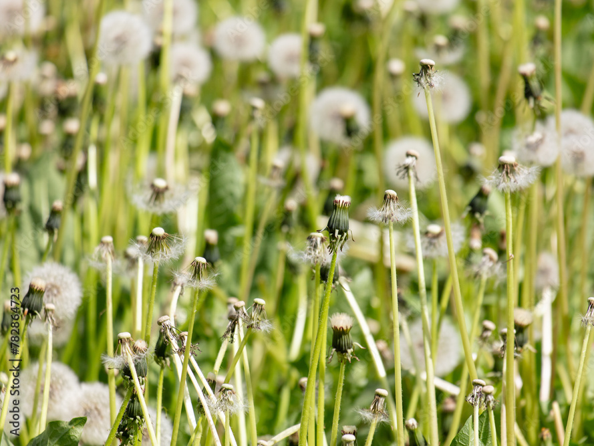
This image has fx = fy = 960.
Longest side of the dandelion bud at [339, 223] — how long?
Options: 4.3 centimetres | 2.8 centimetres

2.8 centimetres

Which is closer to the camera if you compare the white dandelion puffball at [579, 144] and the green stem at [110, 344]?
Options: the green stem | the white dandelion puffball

the green stem

